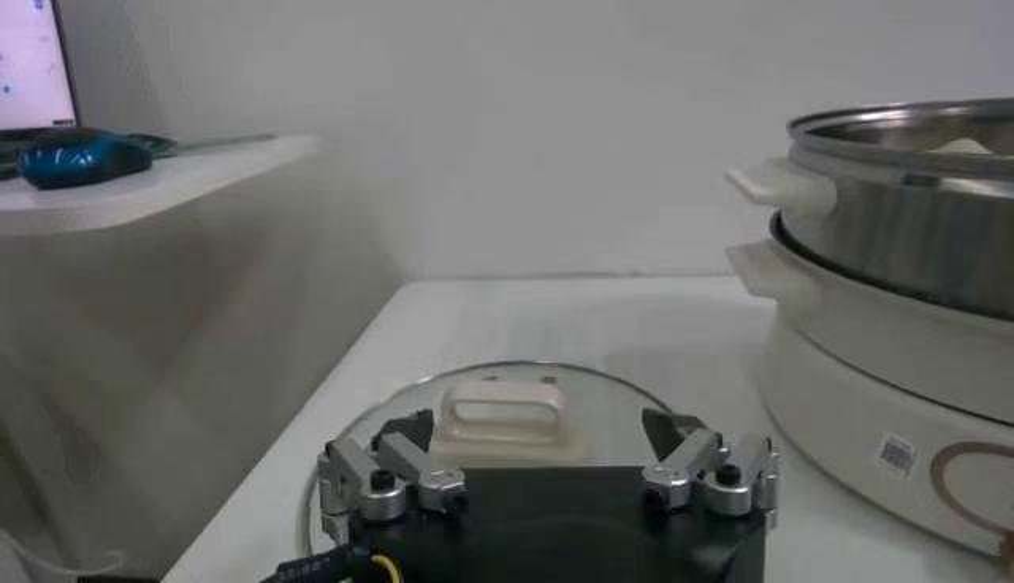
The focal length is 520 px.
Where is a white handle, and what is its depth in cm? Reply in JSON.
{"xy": [780, 184], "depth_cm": 31.2}
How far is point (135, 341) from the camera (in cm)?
82.9
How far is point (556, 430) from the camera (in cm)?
35.2
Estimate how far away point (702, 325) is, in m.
0.556
